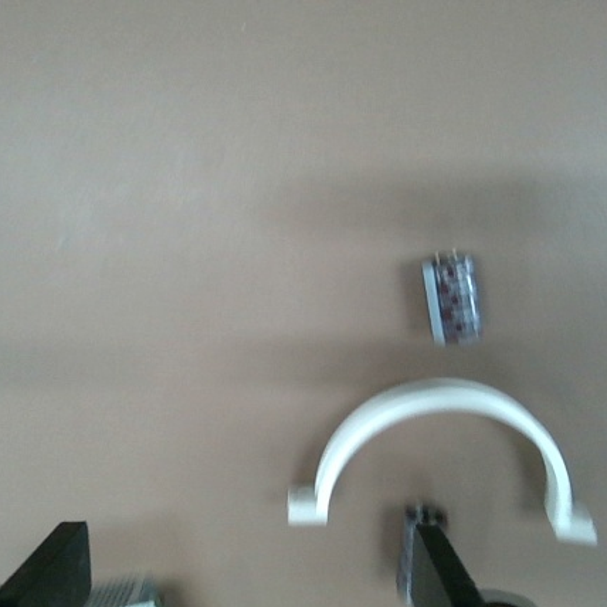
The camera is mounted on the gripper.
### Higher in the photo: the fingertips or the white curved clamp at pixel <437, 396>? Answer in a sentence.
In the photo, the white curved clamp at pixel <437, 396> appears higher than the fingertips.

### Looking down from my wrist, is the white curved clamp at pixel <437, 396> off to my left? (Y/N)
N

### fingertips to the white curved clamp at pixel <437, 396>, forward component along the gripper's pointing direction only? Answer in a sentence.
The fingertips would draw even with the white curved clamp at pixel <437, 396> after a forward move of 174 millimetres.

